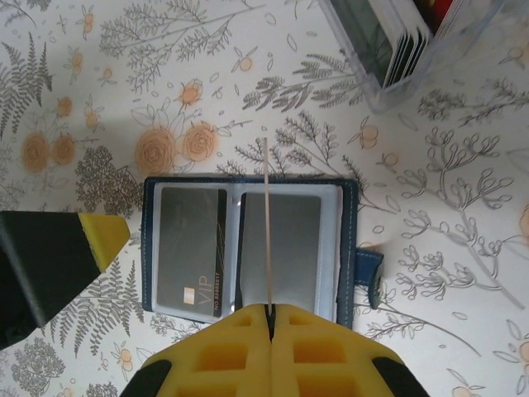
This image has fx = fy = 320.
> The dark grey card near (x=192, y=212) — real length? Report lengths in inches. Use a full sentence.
Measured along its longest side, the dark grey card near (x=192, y=212) is about 3.3 inches.
